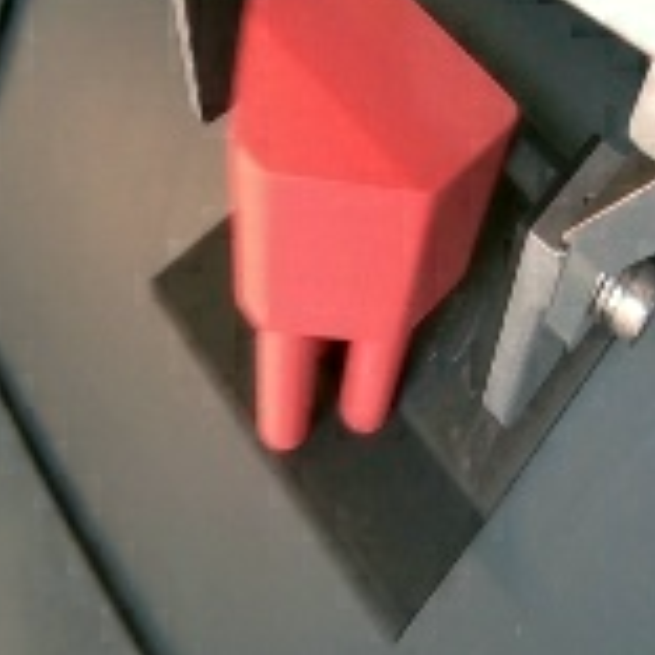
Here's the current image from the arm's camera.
How distant is pixel <409, 144> from pixel <115, 321>?
(A) 36 centimeters
(B) 20 centimeters
(B)

Is the camera more than 69 centimeters away from pixel <123, 132>?
(A) No
(B) Yes
(A)

So how far is pixel <144, 216> from pixel <379, 102>?
(A) 11 centimeters
(B) 17 centimeters
(B)

am i right that pixel <140, 149> is further from camera than pixel <379, 102>
(A) Yes
(B) No
(A)

Find the distance between pixel <115, 321> and the camera.
(A) 60 centimeters
(B) 29 centimeters
(C) 125 centimeters
(D) 14 centimeters
(B)

Tell me which of pixel <144, 216> and pixel <409, 144> sits nearer to the lens.
(A) pixel <144, 216>
(B) pixel <409, 144>
(B)

